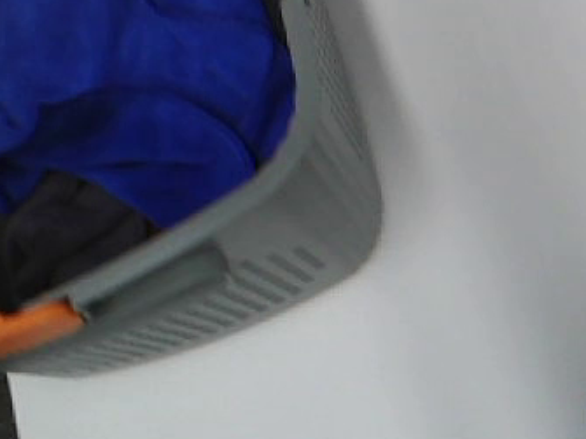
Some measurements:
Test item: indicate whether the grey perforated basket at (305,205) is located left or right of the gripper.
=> right
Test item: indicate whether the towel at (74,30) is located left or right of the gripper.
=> left
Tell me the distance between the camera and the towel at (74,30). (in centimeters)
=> 52.0
